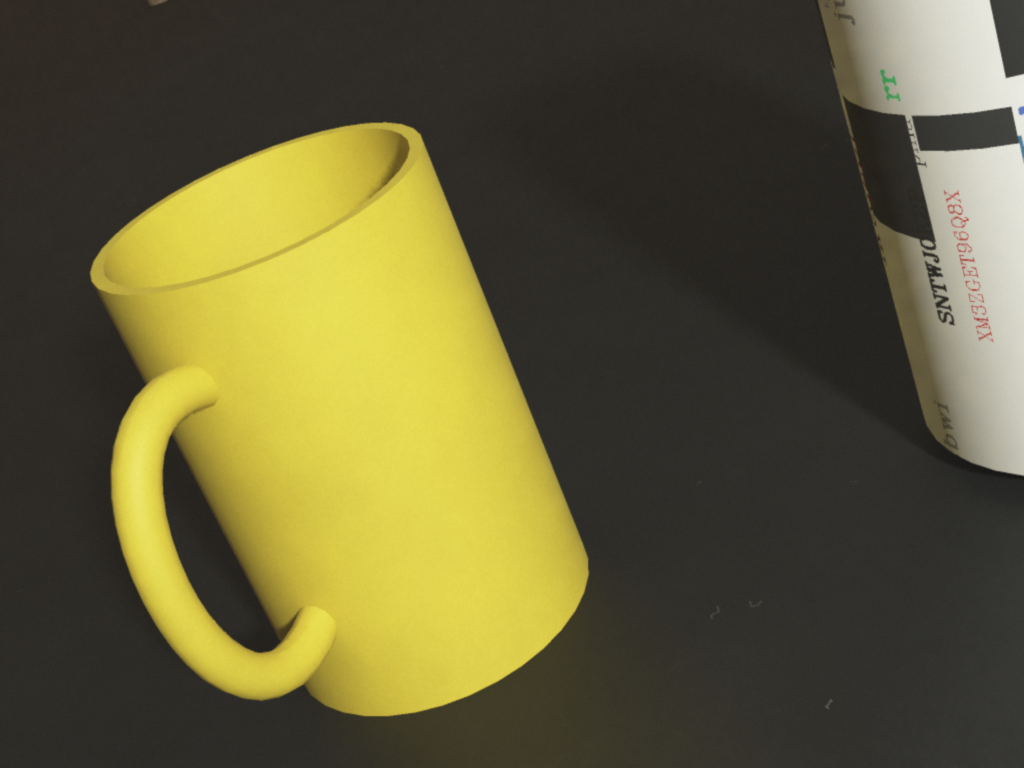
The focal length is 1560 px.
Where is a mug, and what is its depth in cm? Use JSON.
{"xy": [336, 430], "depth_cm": 32.2}
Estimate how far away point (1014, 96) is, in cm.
29.6
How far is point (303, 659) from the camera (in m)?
0.34
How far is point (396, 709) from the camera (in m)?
0.36
